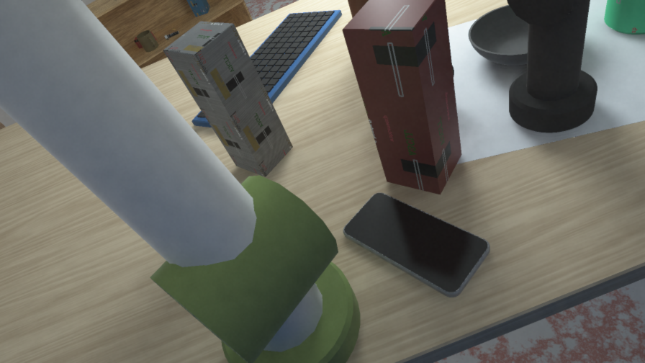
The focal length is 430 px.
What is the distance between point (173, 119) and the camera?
0.282 m

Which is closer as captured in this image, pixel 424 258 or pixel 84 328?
pixel 424 258

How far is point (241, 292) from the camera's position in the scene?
296 millimetres

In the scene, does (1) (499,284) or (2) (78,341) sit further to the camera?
(2) (78,341)

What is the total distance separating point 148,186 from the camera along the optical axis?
26.9 centimetres

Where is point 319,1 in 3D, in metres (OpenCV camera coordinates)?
(-0.006, -0.407, 0.959)

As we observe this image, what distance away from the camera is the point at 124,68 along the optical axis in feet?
0.859

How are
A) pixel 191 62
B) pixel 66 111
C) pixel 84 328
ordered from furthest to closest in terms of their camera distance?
pixel 84 328, pixel 191 62, pixel 66 111

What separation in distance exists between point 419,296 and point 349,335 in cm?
8.1

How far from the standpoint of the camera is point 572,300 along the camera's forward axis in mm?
380

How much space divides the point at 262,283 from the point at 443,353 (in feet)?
0.634

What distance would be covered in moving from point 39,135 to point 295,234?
0.576ft

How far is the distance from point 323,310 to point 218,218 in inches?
6.10

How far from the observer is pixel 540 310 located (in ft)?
1.234

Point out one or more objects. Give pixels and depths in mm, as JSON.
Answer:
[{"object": "phone", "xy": [418, 243], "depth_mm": 442}, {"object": "box", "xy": [407, 88], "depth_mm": 394}]

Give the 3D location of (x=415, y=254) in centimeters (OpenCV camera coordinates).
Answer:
(9.5, 7.5, 43.5)

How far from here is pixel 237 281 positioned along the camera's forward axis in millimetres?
296

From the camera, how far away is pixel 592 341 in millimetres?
1160
